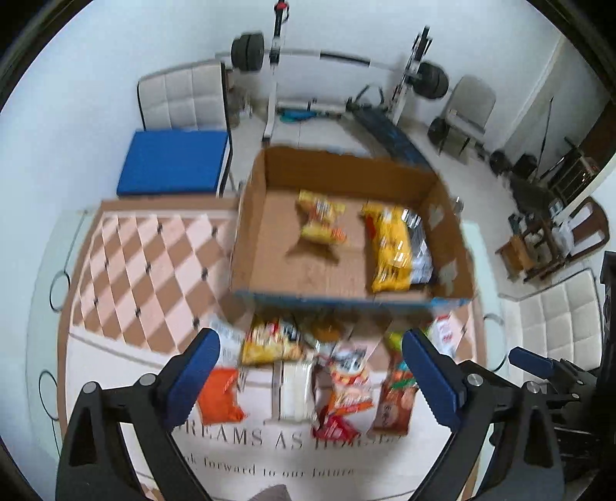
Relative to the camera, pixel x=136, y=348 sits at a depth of 30.3 cm.
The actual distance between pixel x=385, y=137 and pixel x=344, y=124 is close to 52.9 cm.
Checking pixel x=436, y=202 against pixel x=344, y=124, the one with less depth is pixel x=436, y=202.
